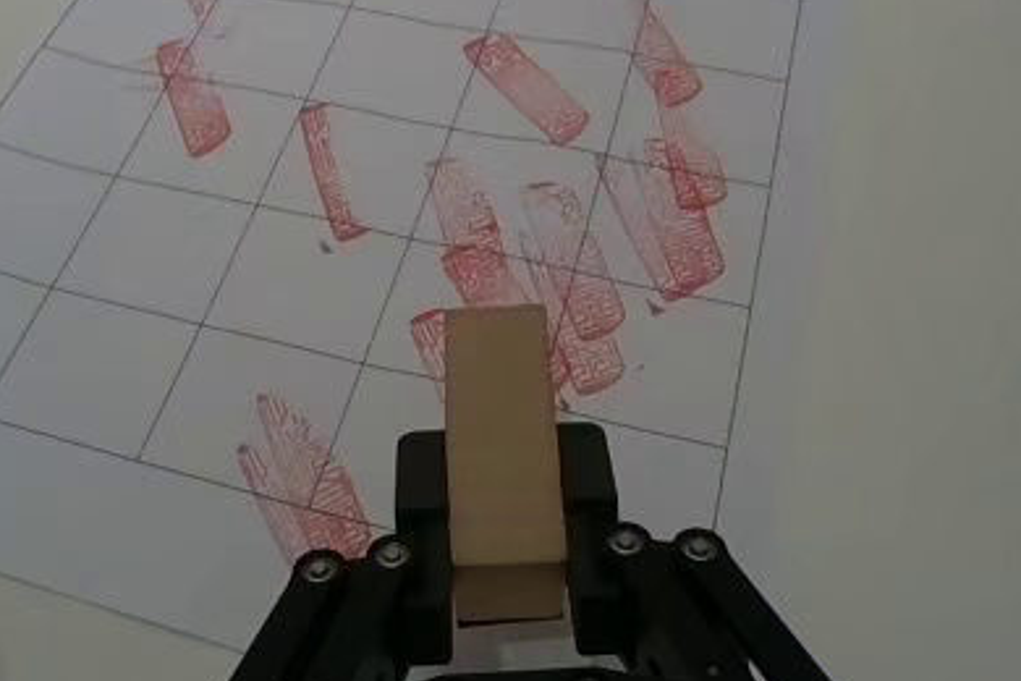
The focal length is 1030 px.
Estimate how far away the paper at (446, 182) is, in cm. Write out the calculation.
Real size ≈ 20.1 cm
Edge pixels: (21, 71), (758, 264)
Apparent size = √((758 - 21)² + (264 - 71)²) = 762 px
Depth = focal length · real size / apparent size = 1030 · 20.1 / 762 = 27.2 cm
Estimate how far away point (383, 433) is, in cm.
21.8
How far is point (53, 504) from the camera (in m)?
0.21
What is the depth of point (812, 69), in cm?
26.3
